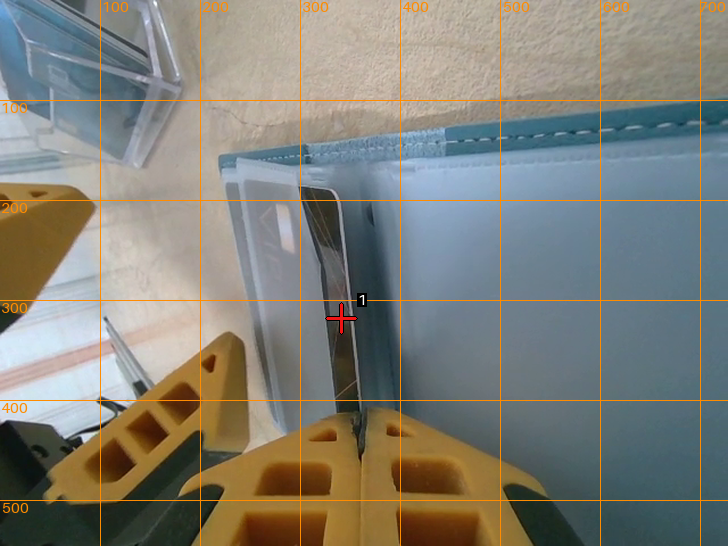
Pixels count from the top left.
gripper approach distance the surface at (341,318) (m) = 0.024
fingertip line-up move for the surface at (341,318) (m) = left: 0.006; up: 0.012
